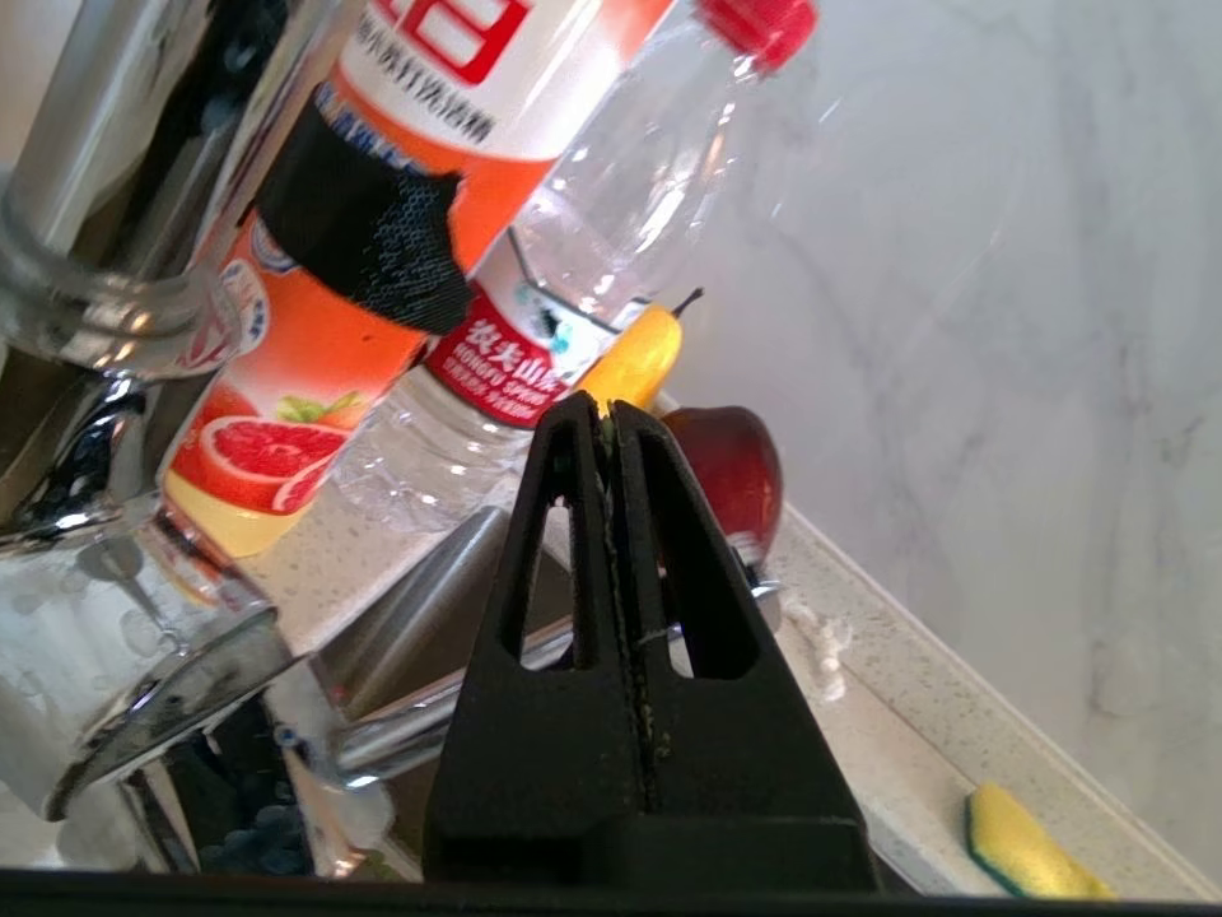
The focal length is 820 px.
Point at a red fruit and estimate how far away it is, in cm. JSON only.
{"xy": [264, 456], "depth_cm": 21.1}
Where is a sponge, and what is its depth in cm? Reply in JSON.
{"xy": [1016, 851], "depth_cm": 39.8}
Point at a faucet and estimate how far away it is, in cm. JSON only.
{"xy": [9, 628], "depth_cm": 11.4}
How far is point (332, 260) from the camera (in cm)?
18.3
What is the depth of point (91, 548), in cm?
12.1
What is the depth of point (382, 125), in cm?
16.9
